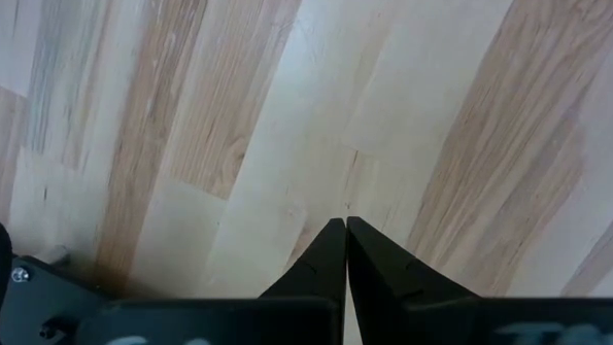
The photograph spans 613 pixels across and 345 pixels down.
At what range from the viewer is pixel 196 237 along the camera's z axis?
7.73 inches

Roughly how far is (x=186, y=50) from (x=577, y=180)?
20.2 cm

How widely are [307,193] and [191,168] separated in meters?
0.067

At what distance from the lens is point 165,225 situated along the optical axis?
19.8 centimetres

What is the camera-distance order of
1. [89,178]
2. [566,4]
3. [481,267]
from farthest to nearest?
[89,178], [481,267], [566,4]

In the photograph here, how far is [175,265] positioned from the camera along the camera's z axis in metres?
0.203

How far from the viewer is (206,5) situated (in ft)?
0.543

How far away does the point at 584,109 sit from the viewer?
0.482 ft

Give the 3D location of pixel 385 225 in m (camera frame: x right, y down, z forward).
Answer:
(0.042, 0.028, 0.175)

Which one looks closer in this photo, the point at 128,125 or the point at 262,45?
the point at 262,45

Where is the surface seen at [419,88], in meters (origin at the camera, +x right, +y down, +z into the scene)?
(0.054, -0.040, 0.157)

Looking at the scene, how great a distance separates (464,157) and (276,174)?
0.311 ft

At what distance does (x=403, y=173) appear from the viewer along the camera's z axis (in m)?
0.167

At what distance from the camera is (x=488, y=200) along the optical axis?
0.163 metres

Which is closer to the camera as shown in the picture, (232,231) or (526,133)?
(526,133)

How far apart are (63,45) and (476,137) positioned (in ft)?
0.729

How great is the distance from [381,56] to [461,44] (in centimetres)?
3.6

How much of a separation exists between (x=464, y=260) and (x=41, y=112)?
9.89 inches

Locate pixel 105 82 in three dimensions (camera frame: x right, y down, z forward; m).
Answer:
(-0.110, -0.049, 0.184)

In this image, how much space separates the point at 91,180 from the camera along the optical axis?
20.0 centimetres

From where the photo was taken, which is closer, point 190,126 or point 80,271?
point 190,126

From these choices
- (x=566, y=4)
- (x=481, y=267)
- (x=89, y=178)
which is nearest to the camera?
(x=566, y=4)

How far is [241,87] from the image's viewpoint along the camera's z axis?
172mm
